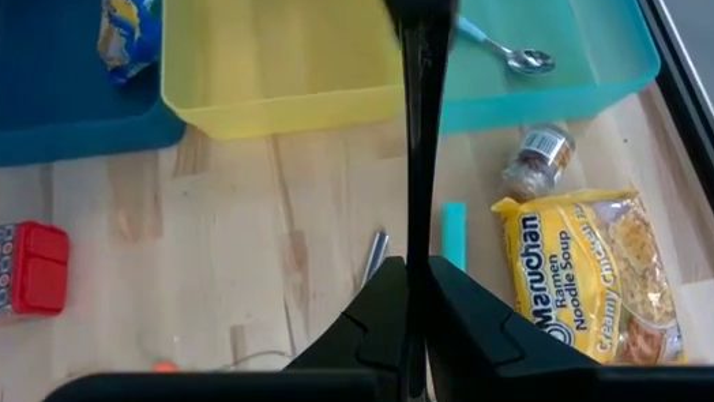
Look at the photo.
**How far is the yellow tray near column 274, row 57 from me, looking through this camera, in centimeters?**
41.0 centimeters

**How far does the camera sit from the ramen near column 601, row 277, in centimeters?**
30.1 centimeters

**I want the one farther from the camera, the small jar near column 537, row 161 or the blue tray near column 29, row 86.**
the blue tray

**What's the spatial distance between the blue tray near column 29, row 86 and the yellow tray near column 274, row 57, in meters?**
0.218 meters

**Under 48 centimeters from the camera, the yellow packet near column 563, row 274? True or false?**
true

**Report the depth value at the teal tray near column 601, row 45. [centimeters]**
40.0 centimeters

